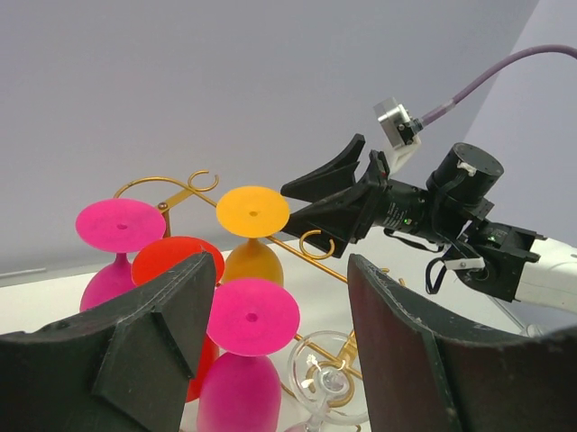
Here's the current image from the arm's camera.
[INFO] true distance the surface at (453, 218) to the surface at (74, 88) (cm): 54
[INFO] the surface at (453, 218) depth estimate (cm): 37
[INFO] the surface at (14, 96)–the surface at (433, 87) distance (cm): 76
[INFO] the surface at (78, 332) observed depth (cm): 6
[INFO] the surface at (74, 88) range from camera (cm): 50
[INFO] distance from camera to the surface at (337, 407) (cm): 24
